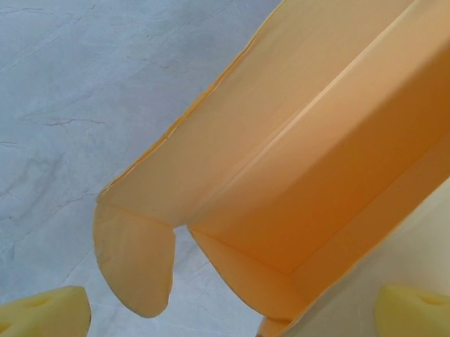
(1) Should you shift left or right to be lined up with the paper box at (352, 104)? Tell me briefly.
Solution: That's right.
(2) find the forward offset of the paper box at (352, 104) from the fingertips along the approach axis
In inches, please. No need to be exact. Tell me briefly.
Solution: Roughly 3 in.
